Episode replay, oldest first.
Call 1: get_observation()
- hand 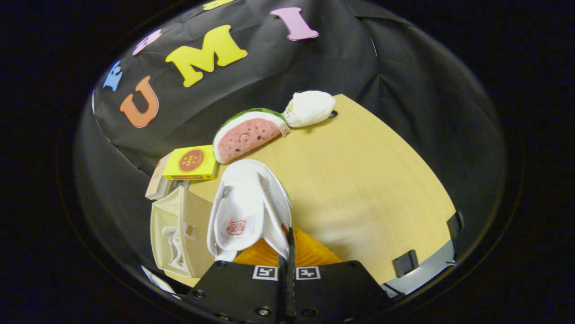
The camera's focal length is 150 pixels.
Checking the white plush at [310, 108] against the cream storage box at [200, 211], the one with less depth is the cream storage box.
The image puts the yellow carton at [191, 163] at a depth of 486 millimeters.
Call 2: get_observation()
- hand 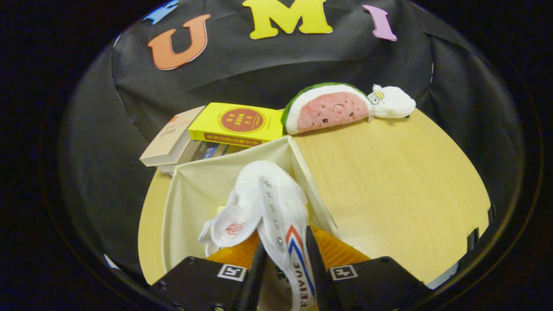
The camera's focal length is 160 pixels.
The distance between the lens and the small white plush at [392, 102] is 385 millimeters.
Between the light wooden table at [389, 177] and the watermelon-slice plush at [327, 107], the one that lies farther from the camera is the watermelon-slice plush.
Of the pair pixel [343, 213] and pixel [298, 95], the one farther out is pixel [298, 95].
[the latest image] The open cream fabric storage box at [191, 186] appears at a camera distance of 238 millimeters.
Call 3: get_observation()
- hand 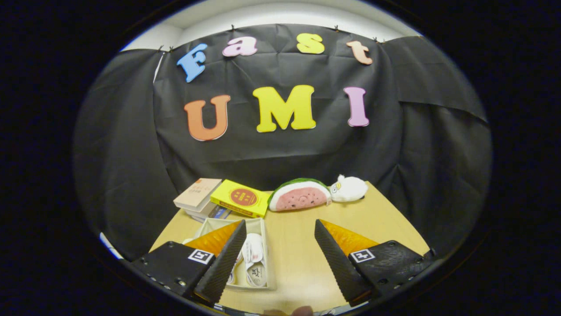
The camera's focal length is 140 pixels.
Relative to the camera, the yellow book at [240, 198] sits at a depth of 602 millimeters.
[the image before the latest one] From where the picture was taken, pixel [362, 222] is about 231 millimeters away.
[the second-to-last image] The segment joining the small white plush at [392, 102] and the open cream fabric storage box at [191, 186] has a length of 615 millimeters.
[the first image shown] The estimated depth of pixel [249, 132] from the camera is 459 millimeters.
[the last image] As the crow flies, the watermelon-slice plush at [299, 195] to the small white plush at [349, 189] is 242 millimeters.
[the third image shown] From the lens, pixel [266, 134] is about 827 millimeters away.
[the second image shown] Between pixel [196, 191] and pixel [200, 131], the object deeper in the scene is pixel [200, 131].
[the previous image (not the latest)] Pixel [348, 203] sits 269 millimeters from the camera.
